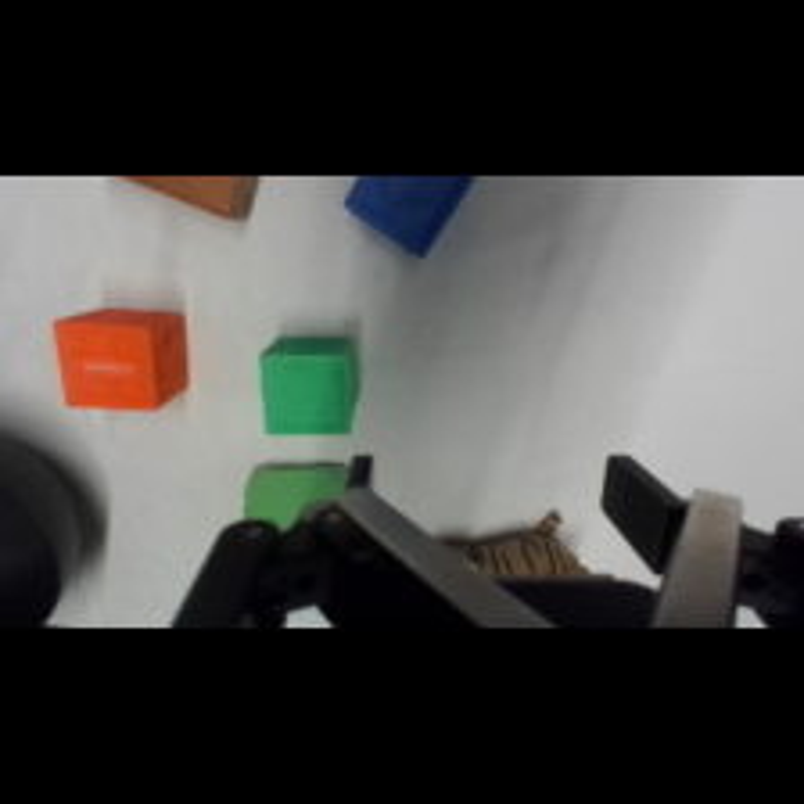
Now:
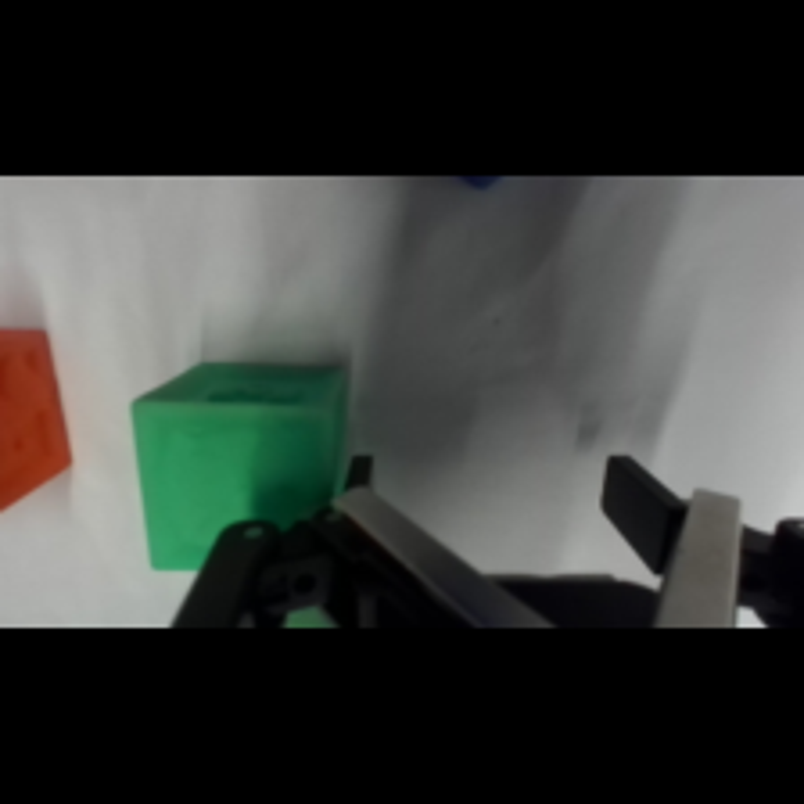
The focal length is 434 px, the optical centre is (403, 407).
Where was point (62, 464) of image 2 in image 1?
[184, 386]
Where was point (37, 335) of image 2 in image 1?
[180, 317]
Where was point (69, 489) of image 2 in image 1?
[186, 400]
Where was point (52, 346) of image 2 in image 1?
[185, 323]
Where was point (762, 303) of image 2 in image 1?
[561, 321]
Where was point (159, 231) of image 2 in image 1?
[245, 268]
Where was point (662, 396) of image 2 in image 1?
[508, 368]
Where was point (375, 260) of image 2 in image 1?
[353, 288]
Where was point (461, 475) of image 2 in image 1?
[396, 405]
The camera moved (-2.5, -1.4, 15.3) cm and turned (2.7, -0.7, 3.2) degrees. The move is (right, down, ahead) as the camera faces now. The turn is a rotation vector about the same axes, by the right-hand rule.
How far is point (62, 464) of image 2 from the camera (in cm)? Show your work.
In image 1: (184, 386)
Lens distortion: small
Without the rotation = (184, 386) rotated by (-2.7, 0.7, -3.2) degrees = (190, 419)
Shift in x = 190 − 62 = 128 px
Pixels from centre = 190 − 403 = -213 px
Depth = (focal length × move right − pixels from centre × move ahead) ÷ shift = (434 × (-2.5) − (-213) × 15.3) ÷ 128 = (-1085 − (-3258.9)) ÷ 128 = 2173.9 ÷ 128 = 17.0 cm
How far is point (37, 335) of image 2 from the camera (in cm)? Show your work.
In image 1: (180, 317)
Lens distortion: small
Without the rotation = (180, 317) rotated by (-2.7, 0.7, -3.2) degrees = (184, 351)
Shift in x = 184 − 37 = 147 px
Pixels from centre = 184 − 403 = -219 px
Depth = (focal length × move right − pixels from centre × move ahead) ÷ shift = (434 × (-2.5) − (-219) × 15.3) ÷ 147 = (-1085 − (-3350.7)) ÷ 147 = 2265.7 ÷ 147 = 15.4 cm
